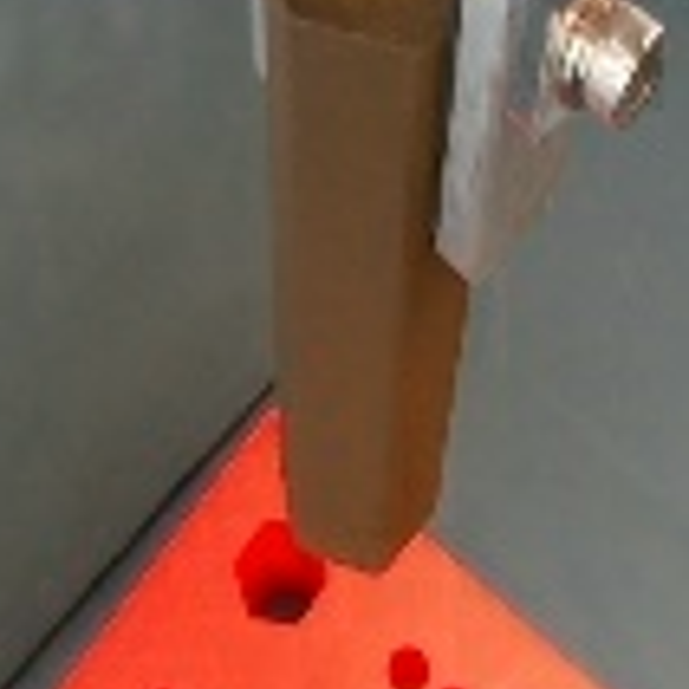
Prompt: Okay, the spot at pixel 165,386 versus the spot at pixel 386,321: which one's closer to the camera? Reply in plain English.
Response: The nearer to the camera, of the spot at pixel 165,386 and the spot at pixel 386,321, is the spot at pixel 386,321.

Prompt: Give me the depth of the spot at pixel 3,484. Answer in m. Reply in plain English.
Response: From where the picture was taken, the spot at pixel 3,484 is about 0.423 meters away.

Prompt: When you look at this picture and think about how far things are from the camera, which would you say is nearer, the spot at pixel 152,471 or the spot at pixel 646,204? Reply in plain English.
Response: In the depth comparison of the spot at pixel 152,471 and the spot at pixel 646,204, the closer one is the spot at pixel 152,471.

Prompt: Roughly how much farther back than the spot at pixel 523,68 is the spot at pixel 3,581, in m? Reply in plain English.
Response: From the camera, the spot at pixel 3,581 is more distant than the spot at pixel 523,68 by 0.309 meters.

